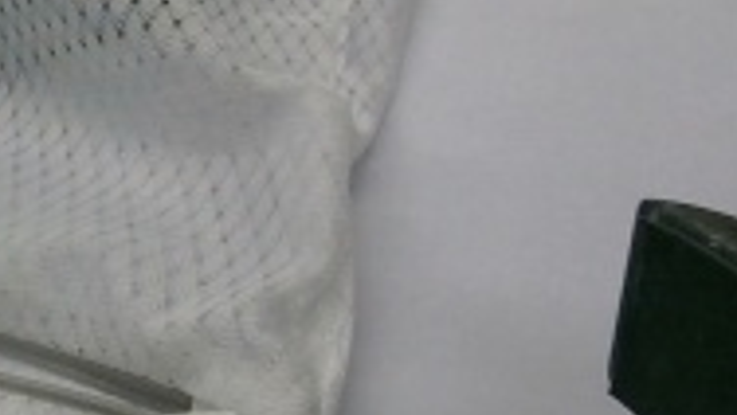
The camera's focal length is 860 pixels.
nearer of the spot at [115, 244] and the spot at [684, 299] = The spot at [684, 299].
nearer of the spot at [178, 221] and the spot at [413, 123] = The spot at [178, 221].
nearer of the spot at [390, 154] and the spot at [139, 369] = The spot at [139, 369].
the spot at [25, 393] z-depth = 0.159 meters.
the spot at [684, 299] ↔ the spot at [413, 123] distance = 0.129 meters.
